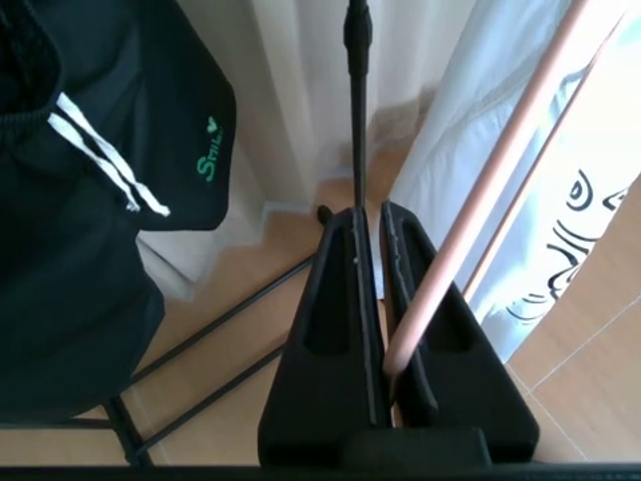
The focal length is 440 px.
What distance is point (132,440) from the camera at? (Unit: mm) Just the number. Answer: 1126
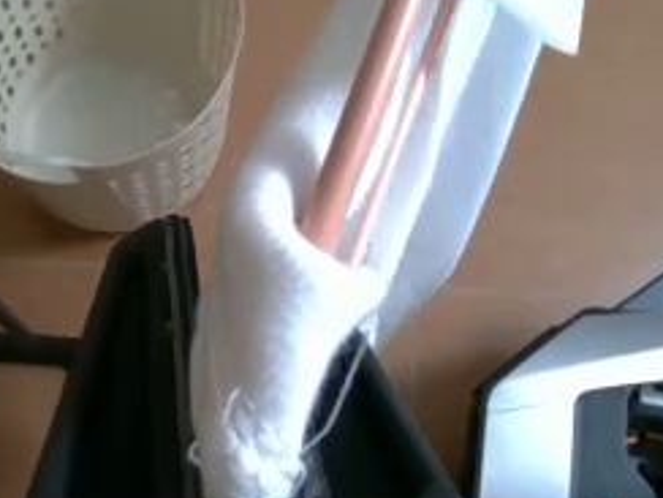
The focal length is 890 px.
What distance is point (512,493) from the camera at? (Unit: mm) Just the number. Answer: 998
